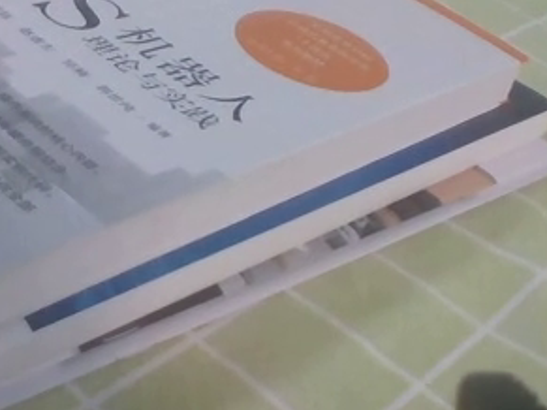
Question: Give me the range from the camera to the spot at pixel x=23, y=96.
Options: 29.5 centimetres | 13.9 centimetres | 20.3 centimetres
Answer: 29.5 centimetres

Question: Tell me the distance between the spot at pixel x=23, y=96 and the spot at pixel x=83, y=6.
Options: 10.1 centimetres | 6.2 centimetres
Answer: 6.2 centimetres

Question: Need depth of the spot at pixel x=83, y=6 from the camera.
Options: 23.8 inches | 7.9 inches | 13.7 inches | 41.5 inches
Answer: 13.7 inches

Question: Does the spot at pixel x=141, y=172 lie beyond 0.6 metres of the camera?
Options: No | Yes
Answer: No

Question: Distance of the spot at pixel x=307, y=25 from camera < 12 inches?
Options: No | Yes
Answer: No

